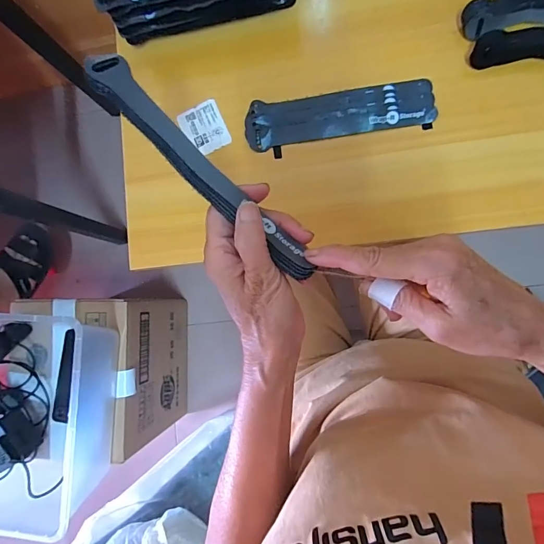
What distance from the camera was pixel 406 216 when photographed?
410mm

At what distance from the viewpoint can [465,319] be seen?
0.217m

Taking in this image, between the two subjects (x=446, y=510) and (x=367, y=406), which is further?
(x=367, y=406)

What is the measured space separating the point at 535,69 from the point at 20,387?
86.8 cm

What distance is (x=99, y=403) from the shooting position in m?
0.637

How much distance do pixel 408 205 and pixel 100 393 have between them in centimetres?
56.3

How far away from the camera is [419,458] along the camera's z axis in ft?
0.821

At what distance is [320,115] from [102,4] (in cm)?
25.5

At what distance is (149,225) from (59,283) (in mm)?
671

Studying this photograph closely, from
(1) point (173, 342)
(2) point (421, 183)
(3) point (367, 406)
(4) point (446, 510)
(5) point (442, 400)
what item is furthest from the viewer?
(1) point (173, 342)

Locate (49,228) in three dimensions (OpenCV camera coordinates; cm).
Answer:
(-55.8, -10.9, 95.5)

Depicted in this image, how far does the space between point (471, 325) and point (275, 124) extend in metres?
0.303

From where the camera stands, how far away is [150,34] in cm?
45.4

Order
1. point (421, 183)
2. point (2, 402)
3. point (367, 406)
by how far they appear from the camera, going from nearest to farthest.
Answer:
point (367, 406) < point (421, 183) < point (2, 402)

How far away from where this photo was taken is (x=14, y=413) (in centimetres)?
65.1

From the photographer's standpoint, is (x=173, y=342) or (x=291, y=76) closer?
(x=291, y=76)

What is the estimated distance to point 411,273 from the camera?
22.7 cm

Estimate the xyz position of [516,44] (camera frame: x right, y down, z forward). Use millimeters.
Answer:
(244, -227, 381)

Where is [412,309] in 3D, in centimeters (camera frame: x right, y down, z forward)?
(8.6, 2.3, 23.4)

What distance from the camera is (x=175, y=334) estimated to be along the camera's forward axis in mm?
866

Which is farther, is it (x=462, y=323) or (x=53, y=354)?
(x=53, y=354)

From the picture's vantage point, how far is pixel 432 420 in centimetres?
28.7

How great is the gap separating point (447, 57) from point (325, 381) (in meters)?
0.369
